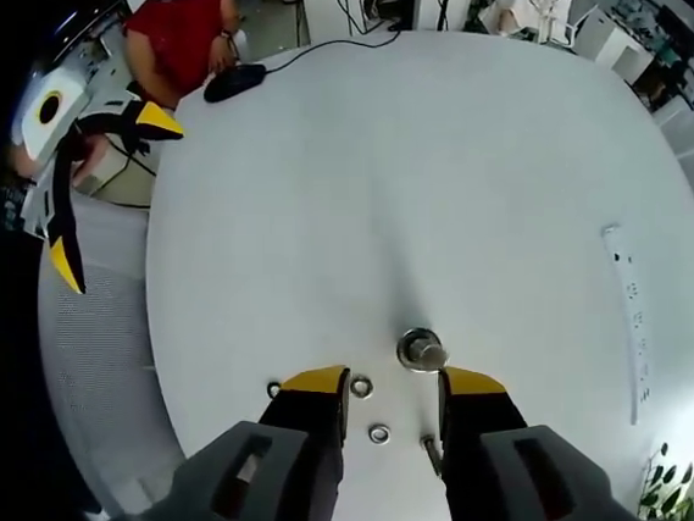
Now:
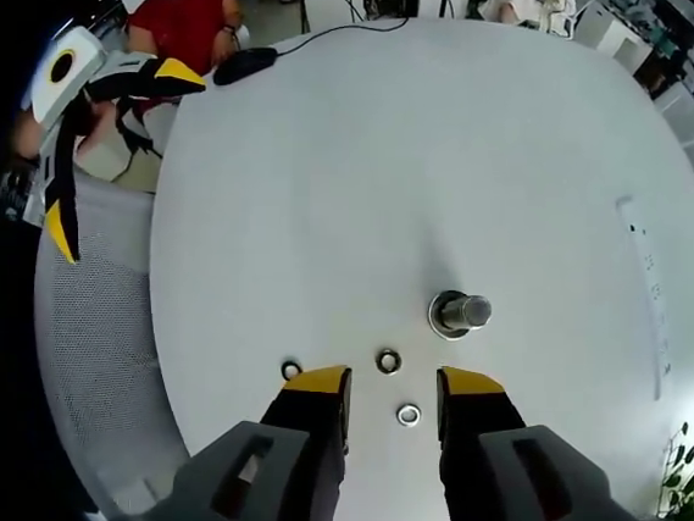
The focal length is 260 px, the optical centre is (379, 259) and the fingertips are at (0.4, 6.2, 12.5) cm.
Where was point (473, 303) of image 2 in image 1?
[430, 352]
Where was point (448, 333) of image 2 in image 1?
[413, 367]
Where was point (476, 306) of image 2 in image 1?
[432, 356]
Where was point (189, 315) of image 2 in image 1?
[183, 332]
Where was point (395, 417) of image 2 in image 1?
[368, 436]
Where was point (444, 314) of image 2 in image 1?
[411, 350]
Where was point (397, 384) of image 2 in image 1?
[368, 407]
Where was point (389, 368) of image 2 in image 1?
[362, 393]
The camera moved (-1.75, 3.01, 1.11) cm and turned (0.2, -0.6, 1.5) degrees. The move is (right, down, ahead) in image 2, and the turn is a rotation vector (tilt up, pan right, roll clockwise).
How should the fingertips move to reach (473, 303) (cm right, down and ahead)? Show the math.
Match in image 1: (430, 352)
Lens distortion: small
With the camera's turn undone = (430, 352) rotated by (-0.2, 0.6, -1.5) degrees = (435, 352)
Parallax in y = 352 - 303 = 49 px
Pixels from centre = 352 - 259 = 93 px
Depth = (focal length * move down - pixels from centre * move ahead) / parallax = (260 * 3.01 - 93 * 1.11) / 49 = (782.6 - 103.23) / 49 = 679.37 / 49 = 13.9 cm
Right of the camera ≈ 5.4 cm
Down from the camera ≈ 2.5 cm
Offset = (right, down, depth) - fingertips = (5.4, 2.5, 13.9) - (0.4, 6.2, 12.5) = (5.0, -3.7, 1.4) cm
Would the fingertips close on that exact spot? no
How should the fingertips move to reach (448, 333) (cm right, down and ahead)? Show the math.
Match in image 1: (413, 367)
Lens distortion: too large to triangulate
Depth ≈ 17.7 cm
Right of the camera ≈ 5.0 cm
Down from the camera ≈ 5.4 cm
Offset = (right, down, depth) - fingertips = (5.0, 5.4, 17.7) - (0.4, 6.2, 12.5) = (4.6, -0.8, 5.2) cm
Would the fingertips close on that exact spot? no
